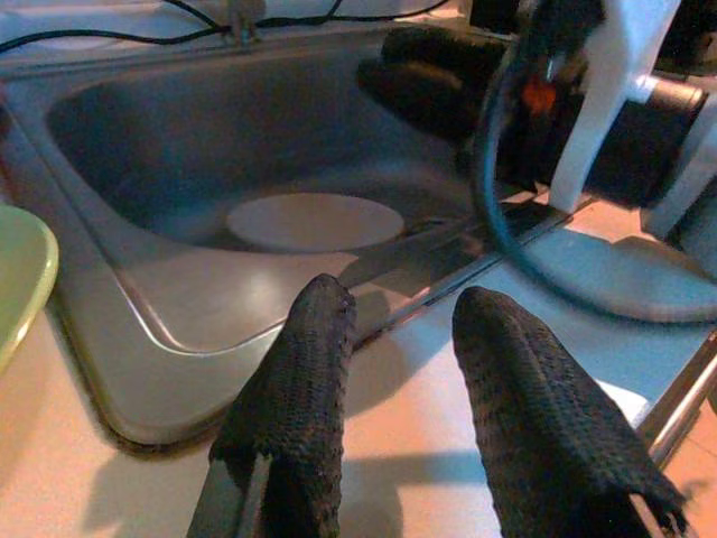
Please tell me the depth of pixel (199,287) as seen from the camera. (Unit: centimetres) approximately 15.3 centimetres
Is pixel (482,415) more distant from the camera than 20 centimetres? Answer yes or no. no
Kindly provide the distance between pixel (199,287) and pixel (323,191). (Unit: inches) approximately 16.3 inches
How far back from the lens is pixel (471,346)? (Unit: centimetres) approximately 8.5 centimetres
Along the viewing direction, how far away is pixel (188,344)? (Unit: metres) approximately 0.130 metres
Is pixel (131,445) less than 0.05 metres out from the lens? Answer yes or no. no
